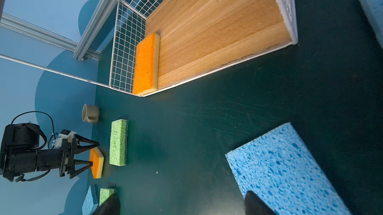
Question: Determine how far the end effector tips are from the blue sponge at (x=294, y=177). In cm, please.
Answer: 11.1 centimeters, roughly.

